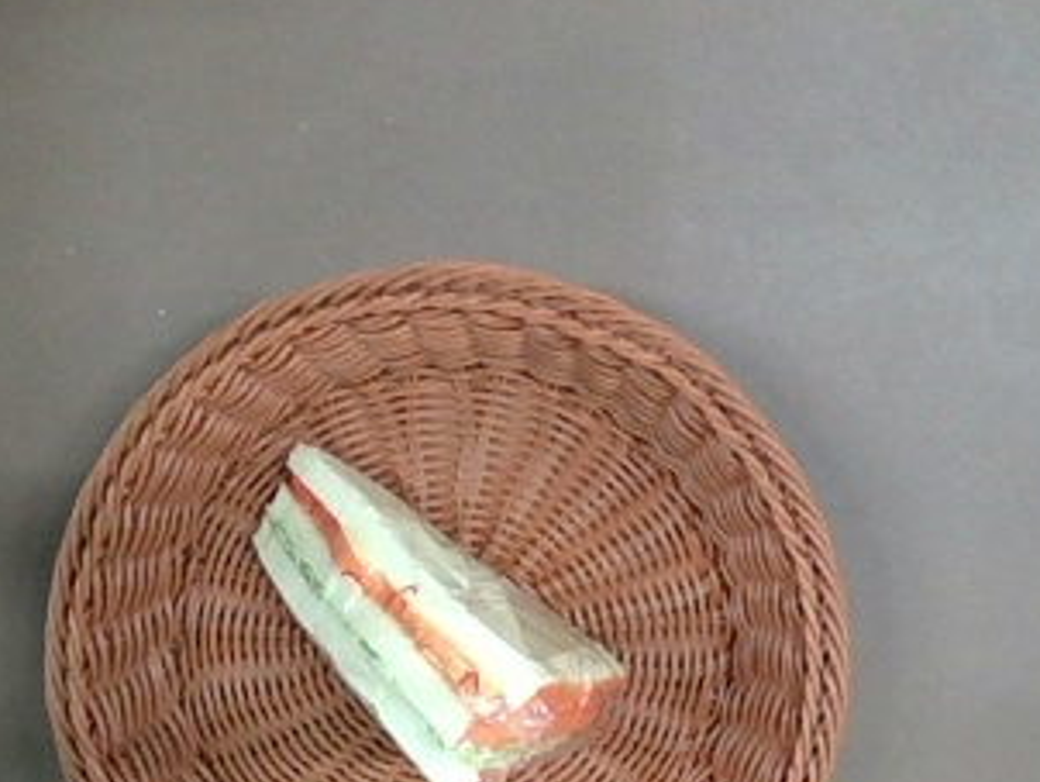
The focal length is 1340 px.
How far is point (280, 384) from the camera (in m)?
0.488
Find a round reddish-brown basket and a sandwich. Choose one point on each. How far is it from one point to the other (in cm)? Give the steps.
Round reddish-brown basket: at (156, 711), depth ≈ 50.7 cm
Sandwich: at (432, 625), depth ≈ 45.1 cm
Difference across the image ≈ 11.6 cm
Depth difference = 50.7 − 45.1 = 5.6 cm
Straight-line distance = √(difference across the image² + depth difference²) = √(11.6² + 5.6²) = 12.9 cm
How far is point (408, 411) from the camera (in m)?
0.512
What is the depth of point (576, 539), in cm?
52.3
